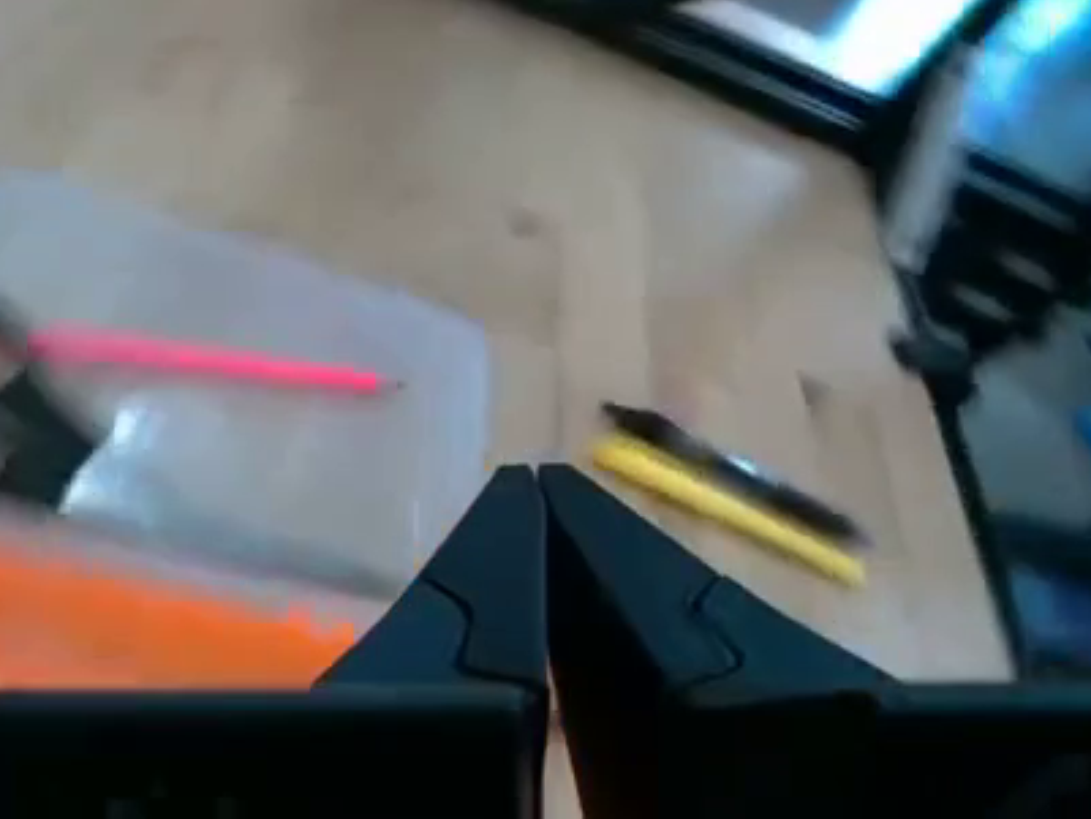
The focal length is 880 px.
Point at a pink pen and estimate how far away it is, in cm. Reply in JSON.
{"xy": [69, 344], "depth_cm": 30.2}
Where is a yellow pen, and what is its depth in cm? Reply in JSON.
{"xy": [624, 455], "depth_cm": 35.4}
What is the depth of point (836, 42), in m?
0.571
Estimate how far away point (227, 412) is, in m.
0.309
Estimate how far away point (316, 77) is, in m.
0.441
